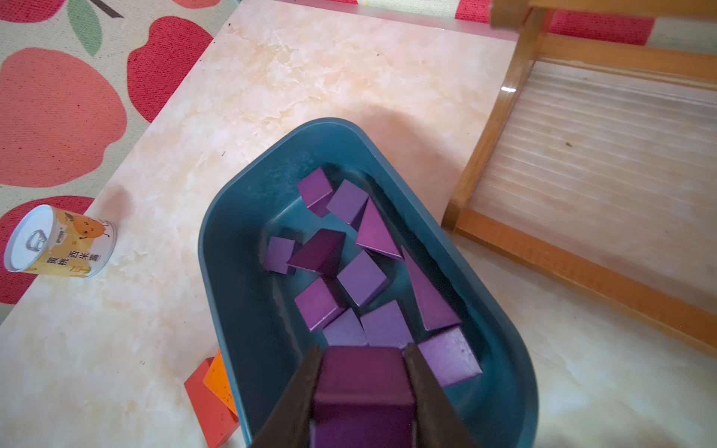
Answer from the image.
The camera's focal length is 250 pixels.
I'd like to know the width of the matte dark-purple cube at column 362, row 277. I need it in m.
0.030 m
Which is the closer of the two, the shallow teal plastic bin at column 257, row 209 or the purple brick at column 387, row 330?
The purple brick
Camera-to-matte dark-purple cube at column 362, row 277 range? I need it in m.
0.196 m
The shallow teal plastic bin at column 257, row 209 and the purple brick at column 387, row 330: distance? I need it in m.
0.162 m
